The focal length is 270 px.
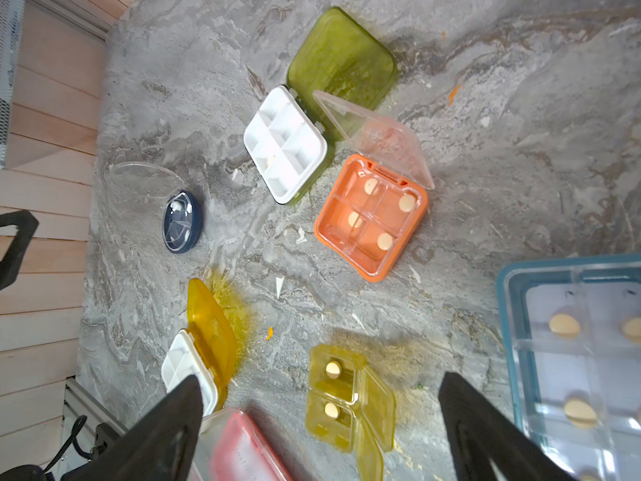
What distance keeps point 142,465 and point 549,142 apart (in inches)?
8.45

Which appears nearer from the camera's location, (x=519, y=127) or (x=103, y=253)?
(x=519, y=127)

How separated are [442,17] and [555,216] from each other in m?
0.146

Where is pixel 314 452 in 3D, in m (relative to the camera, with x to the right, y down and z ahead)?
(-0.005, 0.161, 0.220)

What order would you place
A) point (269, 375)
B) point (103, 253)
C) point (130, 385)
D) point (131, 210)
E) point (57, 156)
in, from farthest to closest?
point (57, 156) → point (103, 253) → point (131, 210) → point (130, 385) → point (269, 375)

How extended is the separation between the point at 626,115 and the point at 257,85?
292 mm

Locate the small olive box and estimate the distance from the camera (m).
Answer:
(347, 399), 0.181 m

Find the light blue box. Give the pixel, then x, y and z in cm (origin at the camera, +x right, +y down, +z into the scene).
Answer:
(605,354), at (14.0, 5.2, 13.0)

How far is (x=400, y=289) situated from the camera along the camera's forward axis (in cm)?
19.0

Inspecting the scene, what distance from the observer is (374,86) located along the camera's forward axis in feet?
0.687

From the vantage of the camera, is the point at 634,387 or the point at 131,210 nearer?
the point at 634,387

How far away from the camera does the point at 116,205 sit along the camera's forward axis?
498 millimetres

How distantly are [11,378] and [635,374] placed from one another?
0.848 m

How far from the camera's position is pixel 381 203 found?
0.190 m

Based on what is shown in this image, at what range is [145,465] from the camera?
67 mm

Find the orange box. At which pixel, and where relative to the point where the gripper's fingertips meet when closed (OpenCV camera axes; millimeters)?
(369, 216), offset (34, -66, 99)

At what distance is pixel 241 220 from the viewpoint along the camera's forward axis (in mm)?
293

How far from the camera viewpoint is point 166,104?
0.412 m

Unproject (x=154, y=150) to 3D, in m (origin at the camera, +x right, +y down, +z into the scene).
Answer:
(-0.260, -0.132, 0.425)

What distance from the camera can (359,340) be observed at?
0.205 m
